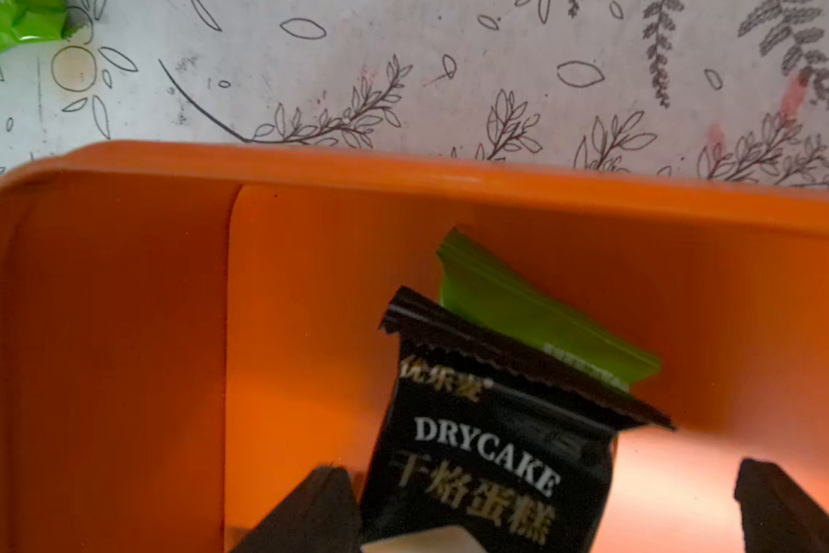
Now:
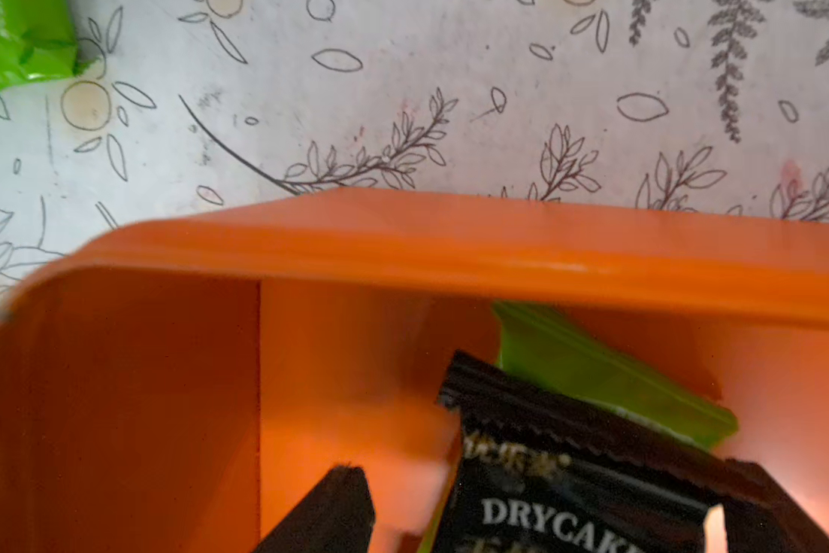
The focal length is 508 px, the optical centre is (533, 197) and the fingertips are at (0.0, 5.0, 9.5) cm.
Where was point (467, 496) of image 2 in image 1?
[402, 414]
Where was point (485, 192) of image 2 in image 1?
[436, 151]
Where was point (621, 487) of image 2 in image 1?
[538, 411]
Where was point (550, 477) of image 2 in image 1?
[475, 399]
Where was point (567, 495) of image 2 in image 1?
[490, 416]
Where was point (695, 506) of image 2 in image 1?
[603, 429]
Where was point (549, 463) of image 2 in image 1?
[475, 386]
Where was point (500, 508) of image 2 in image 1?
[431, 426]
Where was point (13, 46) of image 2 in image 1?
[7, 9]
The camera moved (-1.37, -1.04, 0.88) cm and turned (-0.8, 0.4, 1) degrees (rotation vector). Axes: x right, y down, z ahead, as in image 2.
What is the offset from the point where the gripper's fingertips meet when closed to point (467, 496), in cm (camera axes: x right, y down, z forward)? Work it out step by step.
Match in image 1: (402, 414)
Lens distortion: small
With the camera's turn undone = (402, 414) rotated by (0.8, -0.4, -1) degrees = (403, 408)
Disparity in y = 408 - 496 = -88 px
Pixels from centre = 408 - 197 = 211 px
Depth = (focal length * move down - pixels from centre * move ahead) / disparity = (508 * (-1.04) - 211 * 0.88) / (-88) = (-528.32 - 185.68) / (-88) = -714 / (-88) = 8.1 cm
Right of the camera: about -1.1 cm
Down from the camera: about 4.5 cm
Offset = (right, down, depth) - fingertips = (-1.1, 4.5, 8.1) - (0.0, 5.0, 9.5) = (-1.1, -0.5, -1.4) cm
Between the fingers? maybe
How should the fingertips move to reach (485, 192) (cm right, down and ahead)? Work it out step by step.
Match in image 1: (436, 151)
Lens distortion: small
With the camera's turn undone = (436, 151) rotated by (0.8, -0.4, -1) degrees = (431, 146)
Disparity in x = 431 - 485 = -54 px
Pixels from centre = 431 - 533 = -102 px
Depth = (focal length * move right - pixels from centre * move ahead) / disparity = (508 * (-1.37) - (-102) * 0.88) / (-54) = (-695.96 - (-89.76)) / (-54) = -606.2 / (-54) = 11.2 cm
Right of the camera = (x - centre x) * depth / focal length = (485 - 533) * 11.2 / 508 = -1.1 cm
Down from the camera = (y - centre y) * depth / focal length = (192 - 197) * 11.2 / 508 = -0.1 cm
Offset = (right, down, depth) - fingertips = (-1.1, -0.1, 11.2) - (0.0, 5.0, 9.5) = (-1.1, -5.1, 1.7) cm
Between the fingers? no
